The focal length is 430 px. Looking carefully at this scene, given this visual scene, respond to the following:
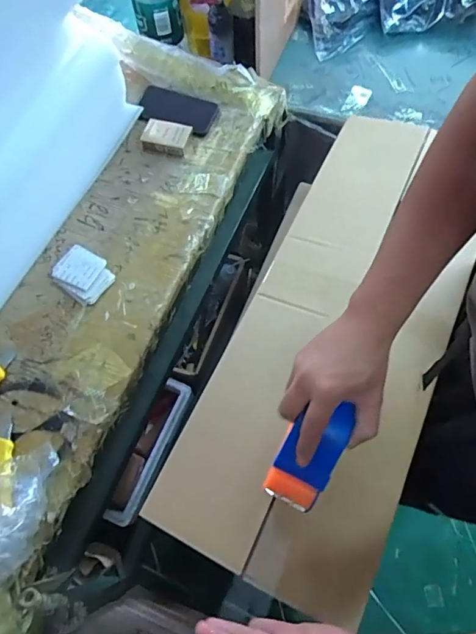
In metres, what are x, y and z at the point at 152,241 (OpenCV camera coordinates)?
(-0.149, -0.131, 0.750)

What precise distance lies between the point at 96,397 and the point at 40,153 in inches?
17.53

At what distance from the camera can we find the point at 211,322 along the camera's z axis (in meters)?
1.44

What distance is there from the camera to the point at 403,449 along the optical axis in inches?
23.33

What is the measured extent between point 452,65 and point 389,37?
0.16 m

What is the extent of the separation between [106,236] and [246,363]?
34.1 centimetres

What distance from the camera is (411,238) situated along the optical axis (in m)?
0.42

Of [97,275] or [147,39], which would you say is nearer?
[97,275]

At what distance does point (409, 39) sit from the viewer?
103.1cm

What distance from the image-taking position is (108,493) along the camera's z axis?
44.20 inches

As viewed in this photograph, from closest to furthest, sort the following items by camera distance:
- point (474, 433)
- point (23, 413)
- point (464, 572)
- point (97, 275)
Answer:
point (474, 433), point (23, 413), point (97, 275), point (464, 572)

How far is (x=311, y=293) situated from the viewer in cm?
65.8

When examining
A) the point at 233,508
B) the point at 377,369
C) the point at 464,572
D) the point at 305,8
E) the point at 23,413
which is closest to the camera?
the point at 377,369

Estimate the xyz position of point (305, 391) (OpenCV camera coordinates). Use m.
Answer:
(0.070, 0.077, 0.446)

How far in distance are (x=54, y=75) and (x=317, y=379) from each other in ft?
2.14

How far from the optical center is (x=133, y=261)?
73.8cm

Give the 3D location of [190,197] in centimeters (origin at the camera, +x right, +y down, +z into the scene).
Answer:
(-8.7, -21.8, 78.2)

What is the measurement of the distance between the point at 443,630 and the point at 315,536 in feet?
2.86

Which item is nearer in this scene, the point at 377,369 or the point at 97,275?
the point at 377,369

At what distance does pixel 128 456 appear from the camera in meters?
1.17

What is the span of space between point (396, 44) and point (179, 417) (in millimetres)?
1101

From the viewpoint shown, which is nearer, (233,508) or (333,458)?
(333,458)

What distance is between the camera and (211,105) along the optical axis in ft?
2.84
